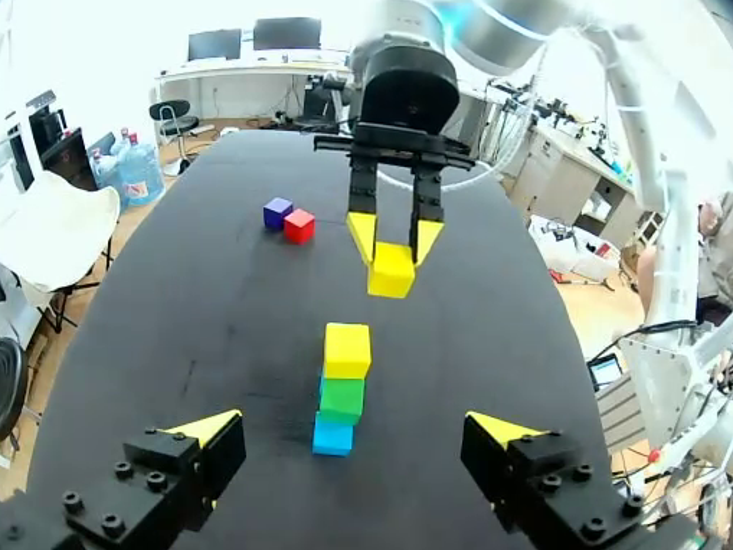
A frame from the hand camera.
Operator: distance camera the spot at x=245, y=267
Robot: Maybe 35.6 centimeters.
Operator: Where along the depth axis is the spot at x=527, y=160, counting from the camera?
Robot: 186.8 centimeters, roughly.
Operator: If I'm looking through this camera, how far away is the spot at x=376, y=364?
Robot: I'd say 29.6 centimeters.
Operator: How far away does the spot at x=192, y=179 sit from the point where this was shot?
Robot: About 48.5 centimeters.
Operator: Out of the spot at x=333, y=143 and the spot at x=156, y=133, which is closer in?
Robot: The spot at x=333, y=143 is the nearer one.
